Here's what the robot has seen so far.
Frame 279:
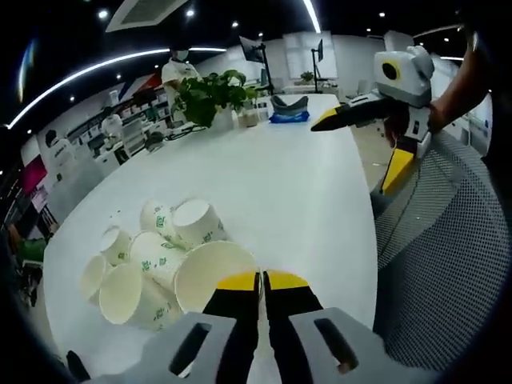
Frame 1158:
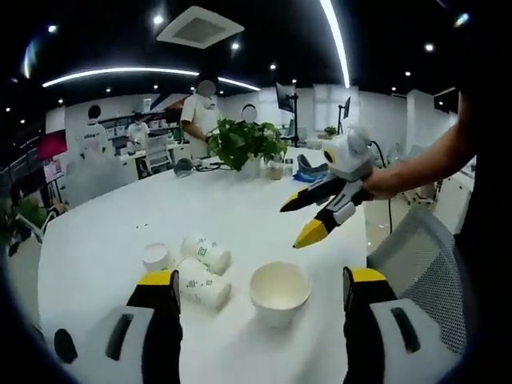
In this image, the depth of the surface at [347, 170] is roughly 22 cm.
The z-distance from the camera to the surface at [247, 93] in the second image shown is 565 cm.
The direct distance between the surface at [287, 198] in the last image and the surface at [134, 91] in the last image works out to 571 cm.
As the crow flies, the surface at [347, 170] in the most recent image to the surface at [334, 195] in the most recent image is 8 cm.
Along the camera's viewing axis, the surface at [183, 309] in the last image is 22 cm out.
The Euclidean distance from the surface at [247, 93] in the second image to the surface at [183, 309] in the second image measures 673 cm.
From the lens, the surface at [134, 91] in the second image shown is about 341 cm away.
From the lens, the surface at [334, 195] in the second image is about 30 cm away.
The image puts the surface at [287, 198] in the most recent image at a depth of 65 cm.
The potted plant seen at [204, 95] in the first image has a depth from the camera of 57 cm.
